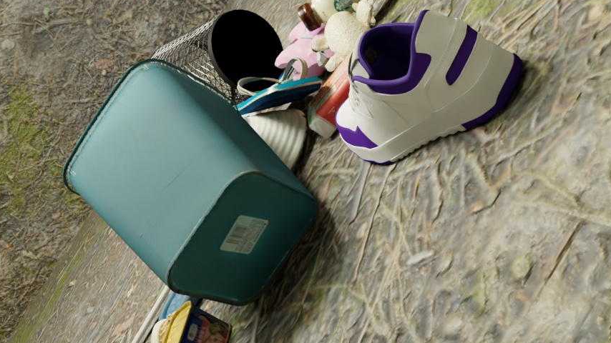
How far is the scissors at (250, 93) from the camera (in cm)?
115.2
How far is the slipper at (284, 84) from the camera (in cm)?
94.5
